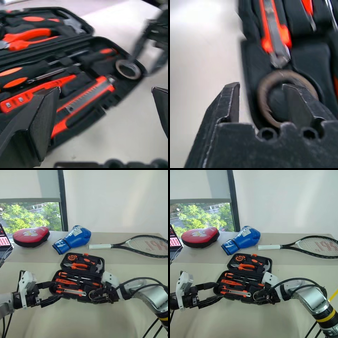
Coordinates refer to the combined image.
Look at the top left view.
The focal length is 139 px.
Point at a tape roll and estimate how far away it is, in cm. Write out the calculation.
Location: (127, 69)
Endpoints: (115, 63), (140, 76)
Size in the image = sqrt((140 - 115)^2 + (76 - 63)^2) = 28 px
Real size: about 4.9 cm
Depth = focal length * real size / size in the image = 139 * 4.9 / 28 = 24.3 cm
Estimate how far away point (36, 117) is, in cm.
6.5
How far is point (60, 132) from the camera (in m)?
0.148
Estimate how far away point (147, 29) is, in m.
0.228
